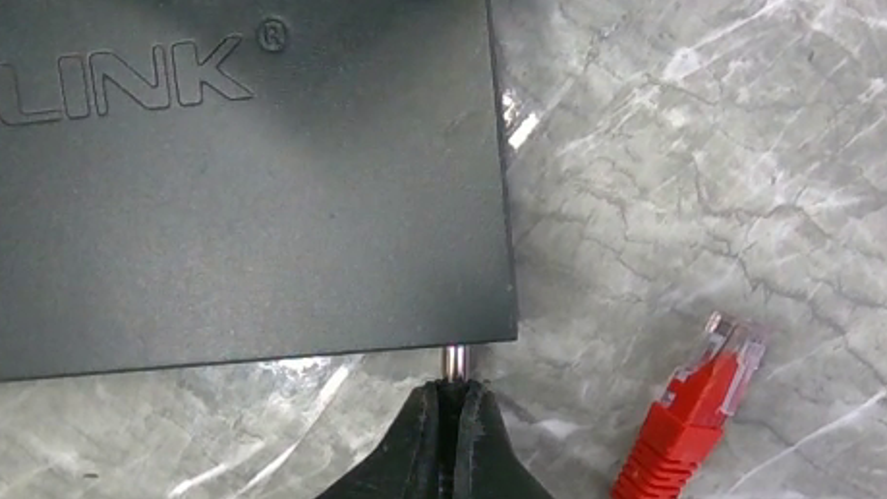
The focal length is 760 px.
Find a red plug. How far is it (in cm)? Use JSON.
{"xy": [683, 428], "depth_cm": 14.0}
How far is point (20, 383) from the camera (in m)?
0.16
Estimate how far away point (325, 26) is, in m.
0.13
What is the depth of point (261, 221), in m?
0.14
